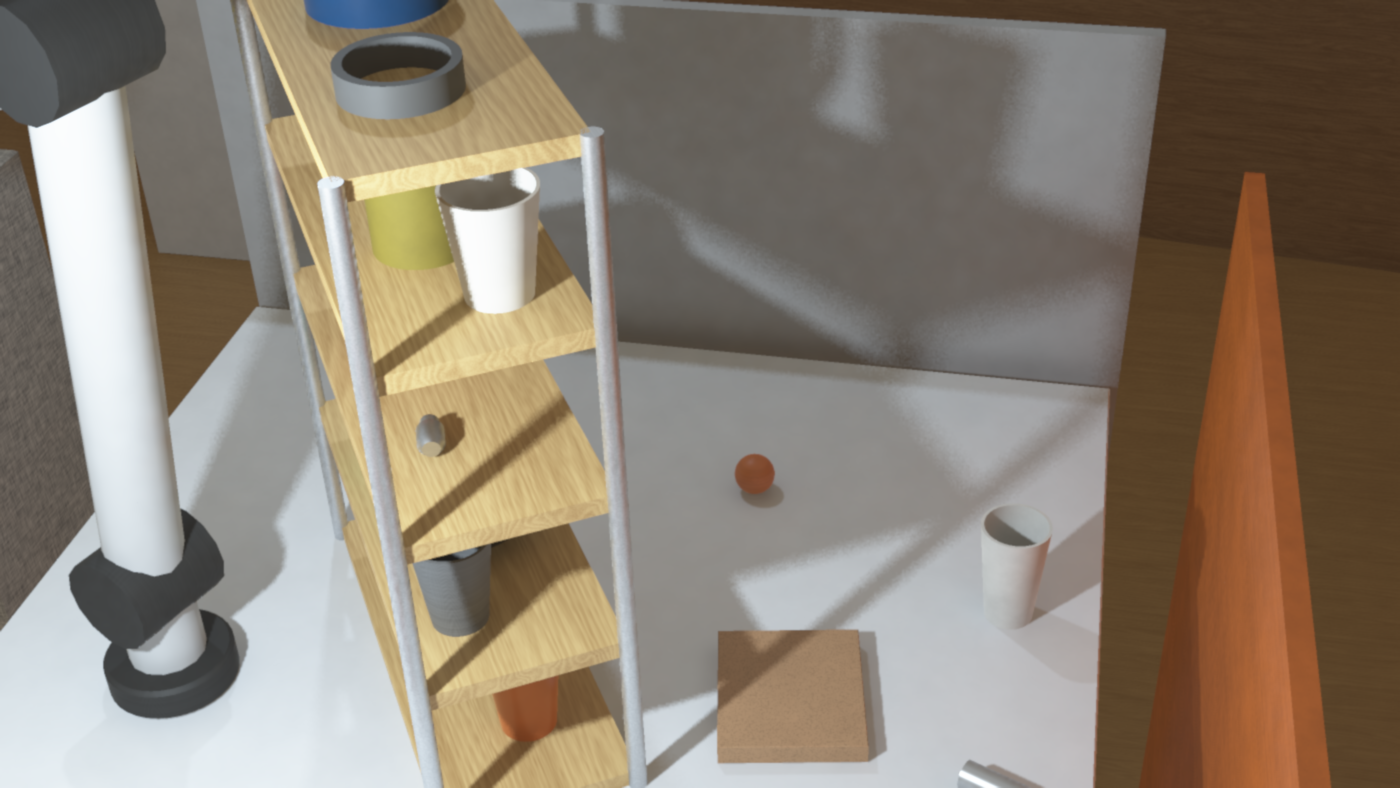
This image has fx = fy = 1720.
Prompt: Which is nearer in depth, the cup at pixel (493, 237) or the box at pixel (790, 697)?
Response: the cup

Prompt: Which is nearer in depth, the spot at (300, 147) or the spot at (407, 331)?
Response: the spot at (407, 331)

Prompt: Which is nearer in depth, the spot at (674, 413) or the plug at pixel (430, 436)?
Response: the plug at pixel (430, 436)

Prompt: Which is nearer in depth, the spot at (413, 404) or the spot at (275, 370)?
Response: the spot at (413, 404)

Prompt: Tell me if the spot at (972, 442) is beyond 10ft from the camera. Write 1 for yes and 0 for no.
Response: 0

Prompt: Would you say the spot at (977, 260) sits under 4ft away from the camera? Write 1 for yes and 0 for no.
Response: 0

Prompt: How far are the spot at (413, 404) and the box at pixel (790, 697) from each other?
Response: 1.4ft

